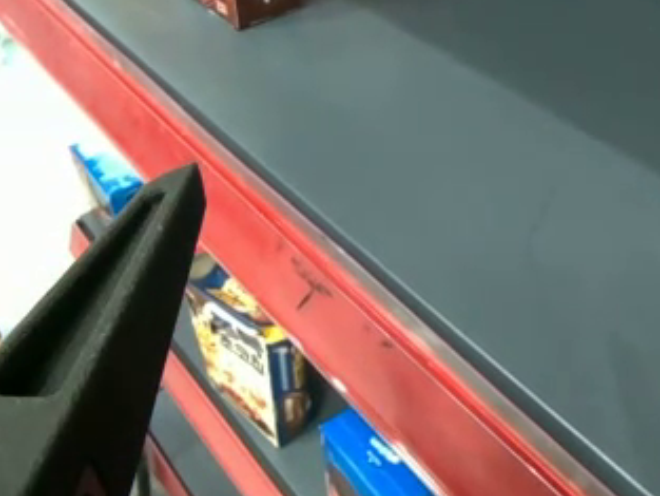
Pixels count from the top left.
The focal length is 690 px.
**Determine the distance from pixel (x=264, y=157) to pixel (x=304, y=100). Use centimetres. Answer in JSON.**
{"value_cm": 4.5}

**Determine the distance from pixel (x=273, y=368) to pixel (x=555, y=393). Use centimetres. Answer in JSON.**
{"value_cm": 37.0}

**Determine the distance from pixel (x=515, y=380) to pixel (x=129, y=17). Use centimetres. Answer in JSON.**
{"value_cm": 30.8}

